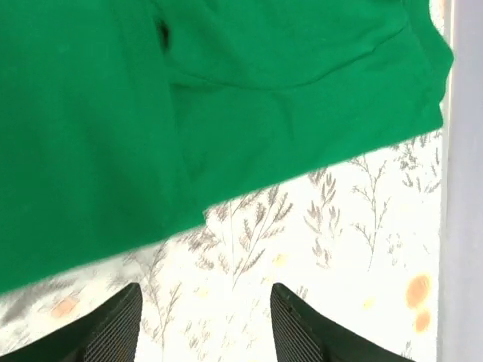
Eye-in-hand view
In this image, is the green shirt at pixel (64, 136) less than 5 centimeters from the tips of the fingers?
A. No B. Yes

A

